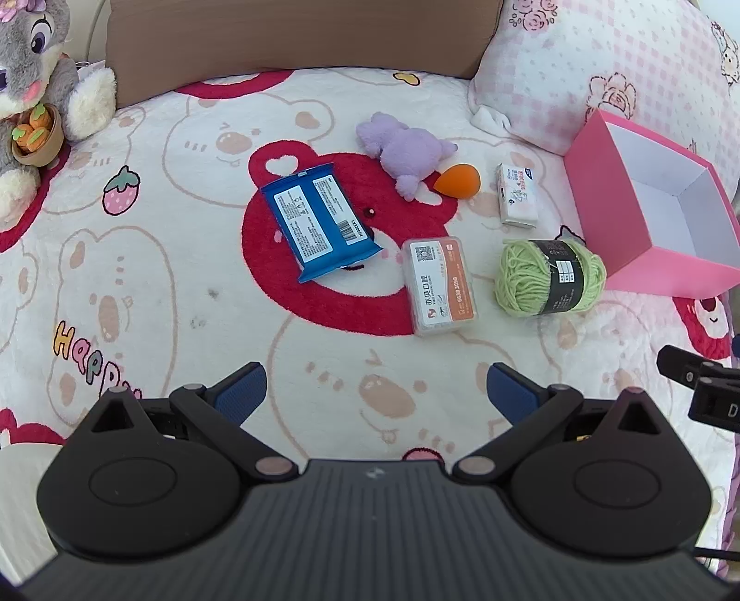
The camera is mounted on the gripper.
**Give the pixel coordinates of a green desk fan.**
Green desk fan not found.

**Find a white tissue pack. Give the pixel, then the depth in millimeters.**
(517, 194), 377 mm

**I'd like the distance from the camera to the purple plush. Report lengths in millimeters. No need to be exact.**
360

**At which pixel can you see the green yarn ball, and how far away, in millimeters?**
(551, 276), 282 mm

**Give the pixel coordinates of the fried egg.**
Not found.

